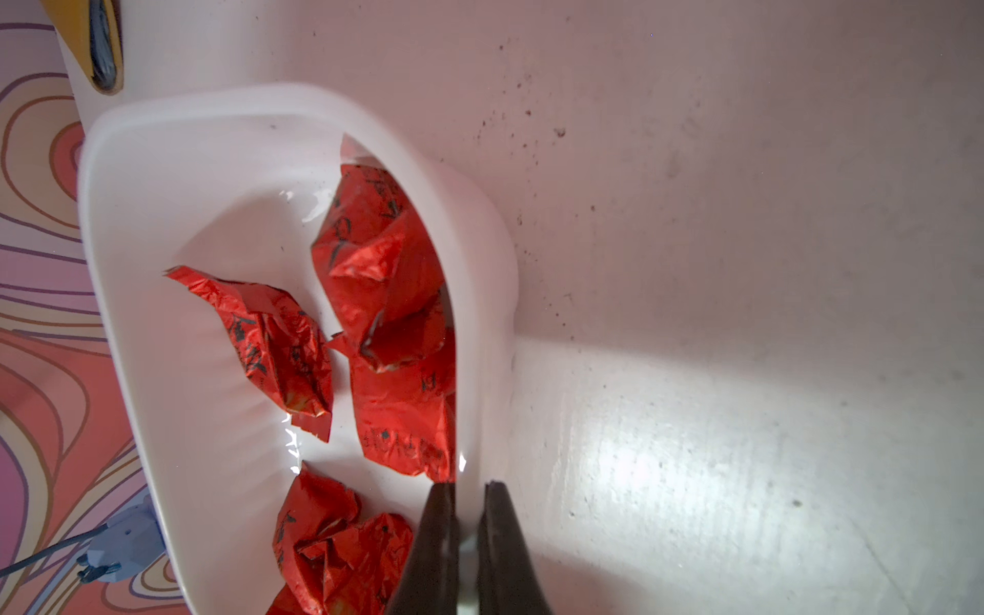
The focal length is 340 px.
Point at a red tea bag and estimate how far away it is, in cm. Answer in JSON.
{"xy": [374, 254], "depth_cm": 10.6}
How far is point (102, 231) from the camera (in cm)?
13.9
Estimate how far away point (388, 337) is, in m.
0.112
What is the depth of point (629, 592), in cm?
13.2
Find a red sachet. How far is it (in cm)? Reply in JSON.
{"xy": [278, 340], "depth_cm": 16.3}
